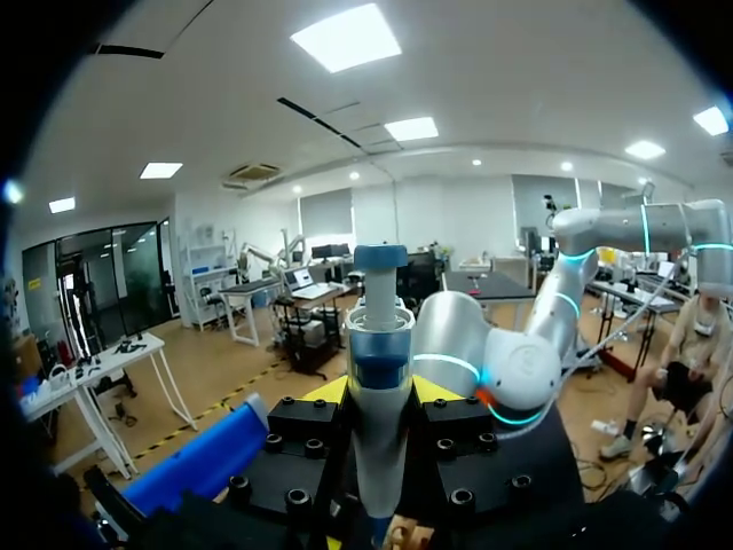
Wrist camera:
nearer the camera? pixel (316,185) or pixel (188,367)
Pixel (188,367)

in the picture how much farther away pixel (412,246) is than pixel (326,351)
(Unit: feet)
~8.5 feet

Tell me the distance between the camera and pixel (480,173). (Unit: feet)
~14.6 feet

From where the camera sits, does pixel (281,203) lie nearer than pixel (369,93)? Reply YES or NO.
NO

Compute the norm of the vector from pixel (369,93) to pixel (412,246). (Unit: feet)
~12.3 feet

What's the length of the vector from pixel (188,367) to pixel (326,351)? (Unit: feet)
~6.0 feet

